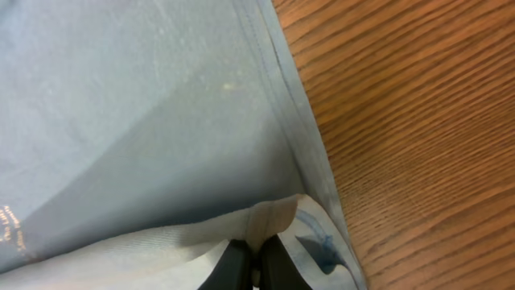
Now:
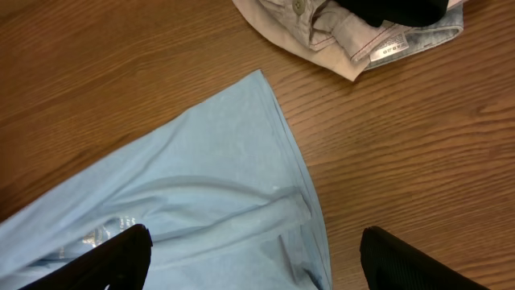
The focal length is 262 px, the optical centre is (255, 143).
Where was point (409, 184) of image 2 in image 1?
[468, 22]
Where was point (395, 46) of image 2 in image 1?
out of view
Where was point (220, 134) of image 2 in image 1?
[88, 22]
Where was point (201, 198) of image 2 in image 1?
[97, 149]
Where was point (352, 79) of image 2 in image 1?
out of view
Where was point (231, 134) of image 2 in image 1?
[107, 18]
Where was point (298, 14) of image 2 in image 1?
out of view
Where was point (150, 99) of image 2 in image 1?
out of view
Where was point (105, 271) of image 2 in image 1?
on the gripper
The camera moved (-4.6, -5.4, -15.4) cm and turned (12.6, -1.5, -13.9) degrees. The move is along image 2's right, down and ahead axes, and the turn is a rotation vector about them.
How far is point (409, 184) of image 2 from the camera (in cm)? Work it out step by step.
Match in image 1: (468, 22)
Lens distortion: small
Corrected for the turn = (468, 22) rotated by (-12.6, 1.5, 13.9) degrees = (483, 136)
Shift in x = 483 − 409 = 74 px
Pixels from centre = 483 − 255 = 228 px
Depth = (focal length × move right − pixels from centre × move ahead) / shift = (262 × (-4.6) − 228 × (-15.4)) / 74 = (-1205.2 − (-3511.2)) / 74 = 2306 / 74 = 31.2 cm
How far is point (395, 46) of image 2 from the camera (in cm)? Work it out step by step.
Match in image 1: out of view, so can't triangulate
Estimated depth ≈ 25.4 cm
